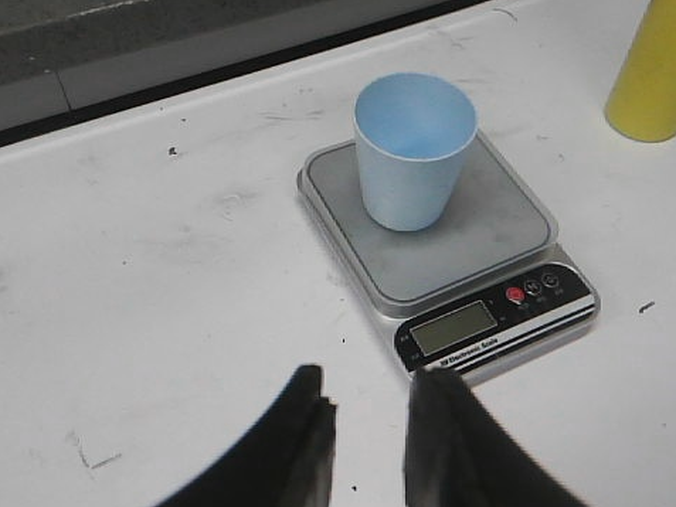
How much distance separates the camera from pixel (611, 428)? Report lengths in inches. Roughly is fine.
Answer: The camera is 16in from pixel (611, 428).
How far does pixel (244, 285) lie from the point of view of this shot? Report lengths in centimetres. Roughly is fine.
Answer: Depth: 48cm.
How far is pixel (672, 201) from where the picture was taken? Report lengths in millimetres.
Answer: Depth: 530mm.
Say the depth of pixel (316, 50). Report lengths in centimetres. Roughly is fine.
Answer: Roughly 63cm from the viewpoint.
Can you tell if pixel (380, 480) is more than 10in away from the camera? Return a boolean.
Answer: true
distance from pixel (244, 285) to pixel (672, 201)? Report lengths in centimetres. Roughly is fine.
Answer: The distance is about 33cm.
